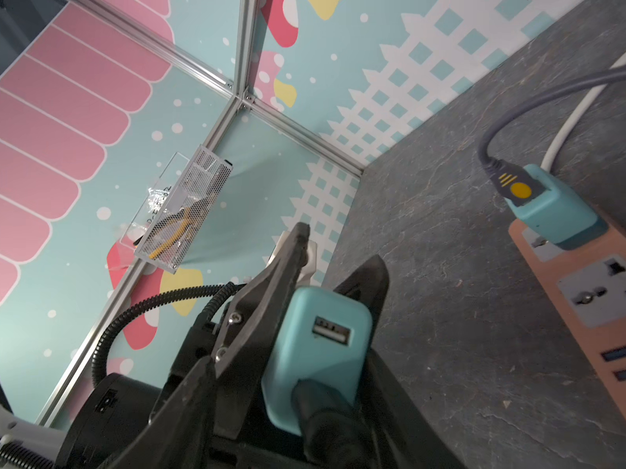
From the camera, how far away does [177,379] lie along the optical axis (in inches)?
4.61

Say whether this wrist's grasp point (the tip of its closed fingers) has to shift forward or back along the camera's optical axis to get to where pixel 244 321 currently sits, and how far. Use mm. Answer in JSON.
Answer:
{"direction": "forward", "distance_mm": 33}

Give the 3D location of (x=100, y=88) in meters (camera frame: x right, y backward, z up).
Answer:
(-0.557, -0.616, 0.356)

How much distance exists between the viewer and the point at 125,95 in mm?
636

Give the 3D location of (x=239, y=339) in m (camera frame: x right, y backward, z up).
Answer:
(-0.029, -0.098, -0.037)

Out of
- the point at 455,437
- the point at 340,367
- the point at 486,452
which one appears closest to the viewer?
the point at 340,367

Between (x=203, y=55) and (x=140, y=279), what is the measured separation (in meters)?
0.576

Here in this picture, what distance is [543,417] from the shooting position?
7.84 inches

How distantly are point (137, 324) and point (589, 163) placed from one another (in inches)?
30.00

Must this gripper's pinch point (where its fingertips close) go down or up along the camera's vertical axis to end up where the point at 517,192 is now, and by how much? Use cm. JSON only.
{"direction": "up", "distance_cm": 7.4}

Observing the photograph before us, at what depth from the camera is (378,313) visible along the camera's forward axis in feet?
0.329

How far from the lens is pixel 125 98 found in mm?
635

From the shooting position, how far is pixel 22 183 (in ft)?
1.744

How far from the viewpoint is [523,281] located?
0.252 m

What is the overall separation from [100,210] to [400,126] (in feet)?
2.457

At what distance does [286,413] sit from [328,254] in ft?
2.300

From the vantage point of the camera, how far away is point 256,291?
0.417 feet

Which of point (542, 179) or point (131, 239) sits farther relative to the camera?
point (131, 239)

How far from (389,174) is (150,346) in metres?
0.659

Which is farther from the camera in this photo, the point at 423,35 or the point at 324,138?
the point at 324,138

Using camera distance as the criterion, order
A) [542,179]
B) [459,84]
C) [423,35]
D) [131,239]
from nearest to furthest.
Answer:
[542,179], [423,35], [459,84], [131,239]

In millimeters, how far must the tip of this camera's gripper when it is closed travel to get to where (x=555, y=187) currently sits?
196

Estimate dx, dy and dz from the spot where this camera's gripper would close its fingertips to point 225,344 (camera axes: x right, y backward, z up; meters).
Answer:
(-0.029, -0.020, 0.002)

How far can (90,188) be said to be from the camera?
0.579 m

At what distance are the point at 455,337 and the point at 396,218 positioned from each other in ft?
0.784

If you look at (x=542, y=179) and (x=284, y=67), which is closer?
(x=542, y=179)

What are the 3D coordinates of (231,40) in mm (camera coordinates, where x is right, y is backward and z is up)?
(-201, -604, 440)
